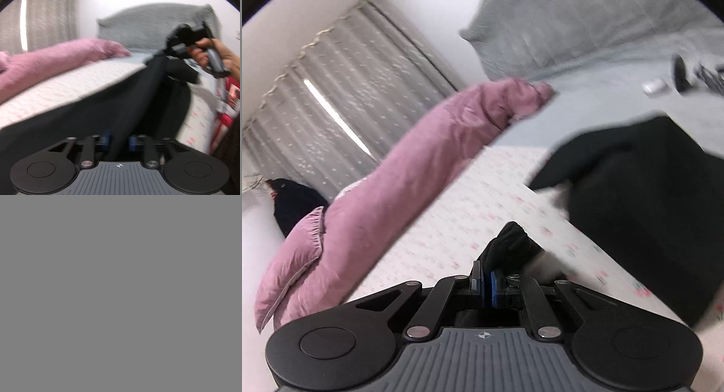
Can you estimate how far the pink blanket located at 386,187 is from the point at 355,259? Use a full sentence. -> The direct distance between the point at 355,259 and the pink blanket located at 386,187 works out to 26.1 centimetres.
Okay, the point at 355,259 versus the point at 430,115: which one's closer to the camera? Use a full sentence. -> Looking at the point at 355,259 and the point at 430,115, what sits nearer the lens is the point at 355,259.
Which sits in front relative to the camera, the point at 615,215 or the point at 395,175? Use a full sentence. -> Of the point at 615,215 and the point at 395,175, nearest the camera position is the point at 615,215.
